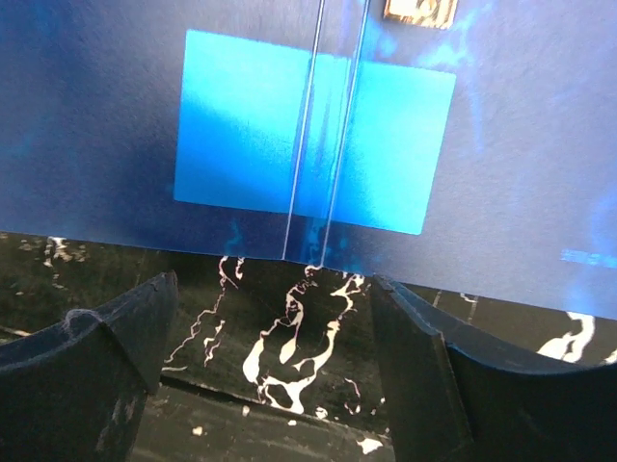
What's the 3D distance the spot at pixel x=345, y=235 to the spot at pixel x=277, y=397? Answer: 9.6 cm
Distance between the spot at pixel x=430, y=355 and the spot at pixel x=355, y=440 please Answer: 17.4 cm
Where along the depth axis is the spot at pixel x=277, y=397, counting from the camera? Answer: 22.2 cm
